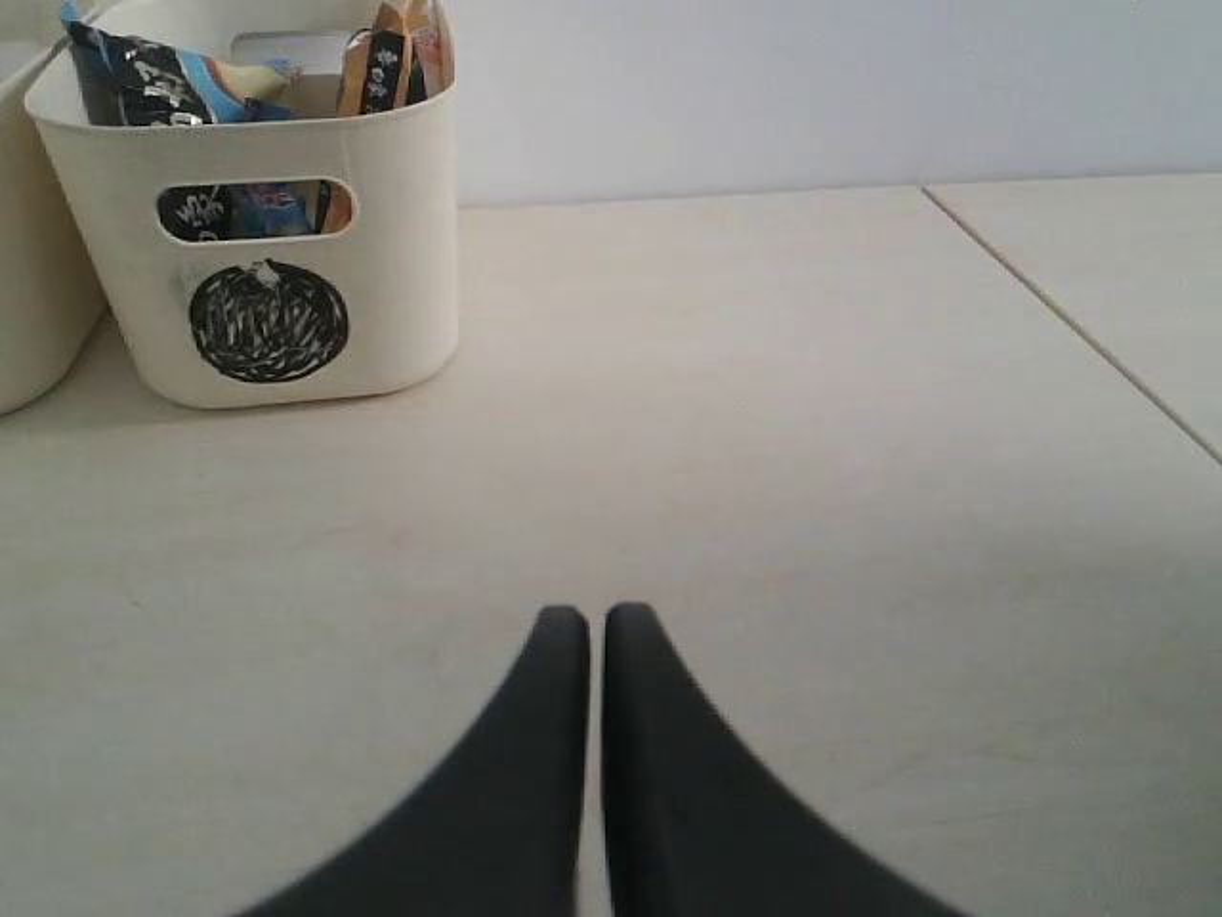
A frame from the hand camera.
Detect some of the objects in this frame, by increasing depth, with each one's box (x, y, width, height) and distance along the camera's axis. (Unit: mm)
- white plastic bin: [27, 0, 431, 409], 430 mm
- orange and black package: [325, 0, 128, 233], 434 mm
- blue snack bag: [235, 183, 80, 56], 525 mm

